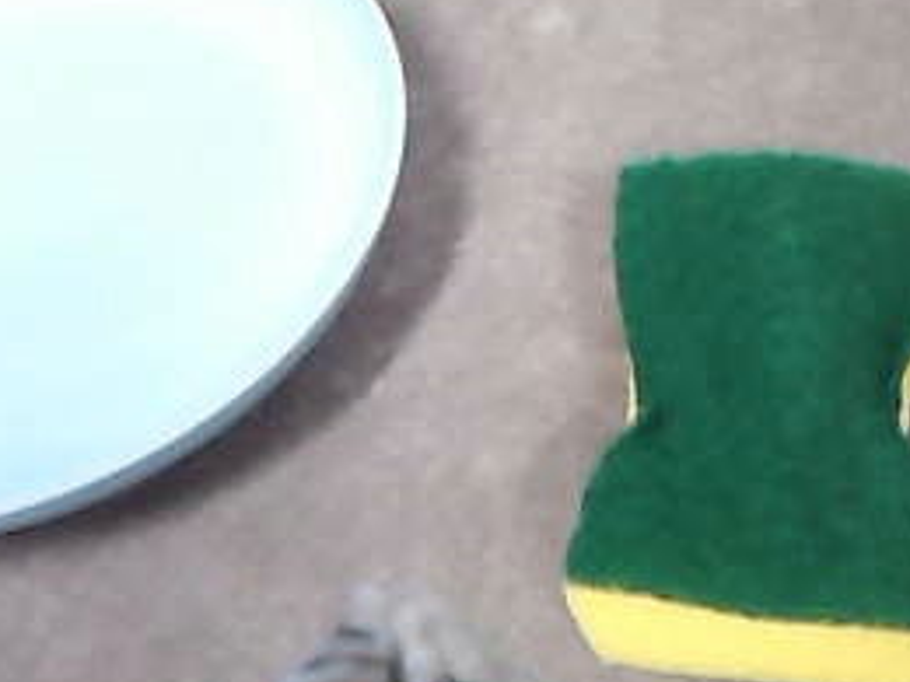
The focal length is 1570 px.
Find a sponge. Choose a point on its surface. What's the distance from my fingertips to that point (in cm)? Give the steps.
Where the fingertips would meet: pixel (397, 642), depth ≈ 13.4 cm
Sponge: pixel (764, 536), depth ≈ 26.9 cm
Forward = object depth − fingertip depth = 26.9 − 13.4 = 13.5 cm
Right of the fingertips ≈ 6.2 cm
Down from the fingertips ≈ 0.8 cm
Total distance = √(forward² + right² + down²) = √(13.5² + 6.2² + 0.8²) = 14.9 cm
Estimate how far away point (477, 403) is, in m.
0.334
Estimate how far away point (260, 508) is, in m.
0.326
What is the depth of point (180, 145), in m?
0.383
